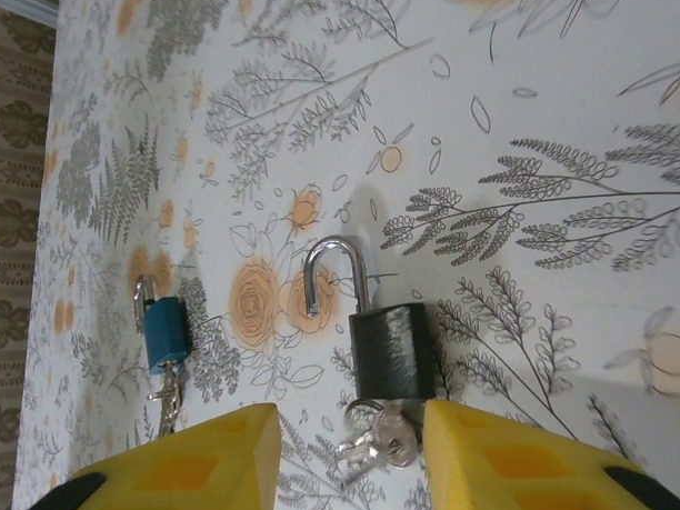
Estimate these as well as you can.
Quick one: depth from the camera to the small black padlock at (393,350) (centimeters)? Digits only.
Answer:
12.9
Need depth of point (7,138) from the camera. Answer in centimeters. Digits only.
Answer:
61.3
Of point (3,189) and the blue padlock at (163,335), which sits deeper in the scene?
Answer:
point (3,189)
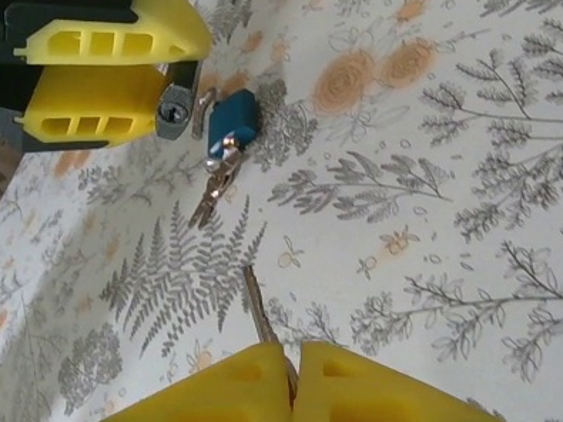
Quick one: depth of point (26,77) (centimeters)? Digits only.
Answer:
20.3
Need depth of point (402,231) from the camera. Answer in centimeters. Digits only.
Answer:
23.7
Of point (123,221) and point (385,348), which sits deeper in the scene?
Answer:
point (123,221)
